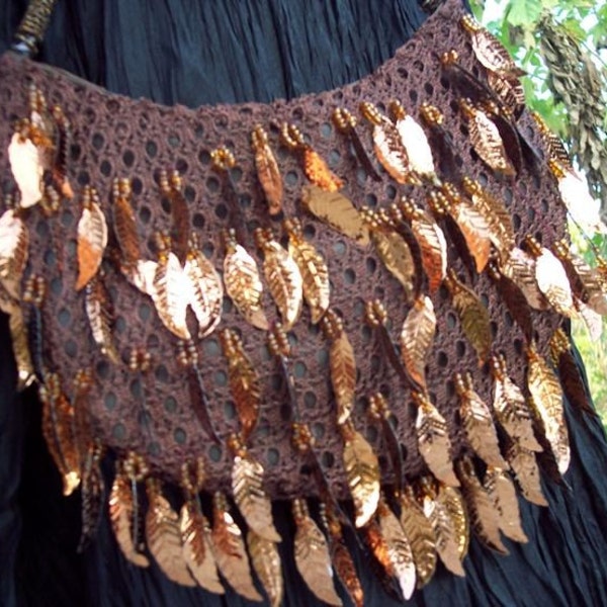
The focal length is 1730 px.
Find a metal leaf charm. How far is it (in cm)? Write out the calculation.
Position in the image: (548, 406)
Endpoints: (531, 345), (566, 470)
Size in pixels = sqrt((566 - 531)^2 + (470 - 345)^2) = 130 px
True size: about 5.0 cm
Depth = focal length * true size / size in pixels = 1730 * 5.0 / 130 = 66.5 cm
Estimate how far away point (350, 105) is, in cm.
65.2
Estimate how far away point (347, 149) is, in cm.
64.8
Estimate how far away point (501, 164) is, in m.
0.672
